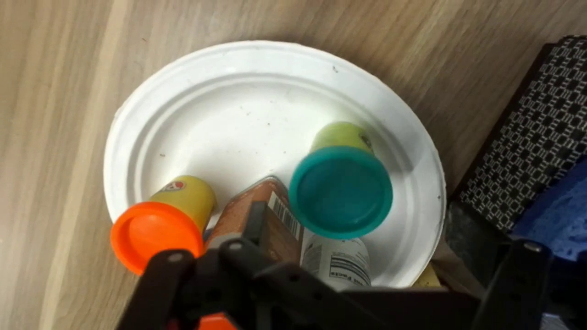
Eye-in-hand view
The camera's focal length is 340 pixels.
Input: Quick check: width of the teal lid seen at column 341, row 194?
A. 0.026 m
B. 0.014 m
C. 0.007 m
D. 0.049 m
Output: D
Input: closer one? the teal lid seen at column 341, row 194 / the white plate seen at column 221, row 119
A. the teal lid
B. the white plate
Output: A
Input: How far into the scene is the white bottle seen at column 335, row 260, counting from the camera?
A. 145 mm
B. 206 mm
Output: B
